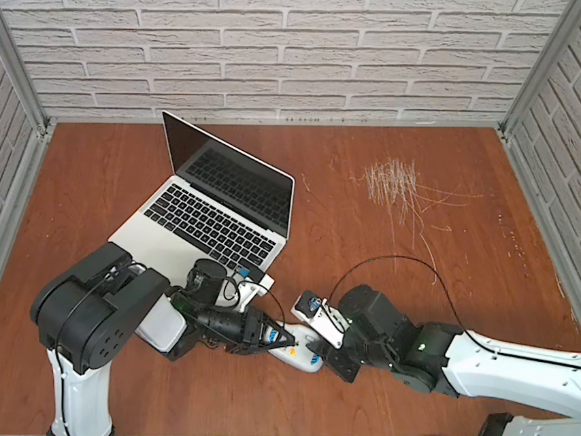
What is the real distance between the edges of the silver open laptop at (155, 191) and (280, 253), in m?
0.31
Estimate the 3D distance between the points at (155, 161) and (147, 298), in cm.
64.2
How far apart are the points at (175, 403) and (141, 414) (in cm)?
5.8
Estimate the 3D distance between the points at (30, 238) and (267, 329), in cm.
53.6
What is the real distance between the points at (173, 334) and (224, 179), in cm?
45.7
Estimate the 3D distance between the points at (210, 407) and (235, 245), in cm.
30.5
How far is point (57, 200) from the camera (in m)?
1.09
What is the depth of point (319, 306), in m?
0.74
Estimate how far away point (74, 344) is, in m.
0.50
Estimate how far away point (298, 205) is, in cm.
108.1
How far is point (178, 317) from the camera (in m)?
0.71
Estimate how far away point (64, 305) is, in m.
0.52
